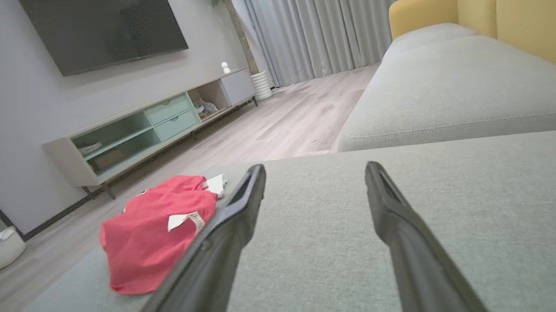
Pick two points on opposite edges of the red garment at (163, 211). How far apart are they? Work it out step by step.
Actual size: about 19.1 cm
Edge pixels: (110, 279), (193, 175)
Apparent size = sqrt((193 - 110)^2 + (279 - 175)^2) = 133 px
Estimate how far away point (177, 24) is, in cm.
250.7
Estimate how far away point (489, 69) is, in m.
0.647
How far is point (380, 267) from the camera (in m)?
0.208
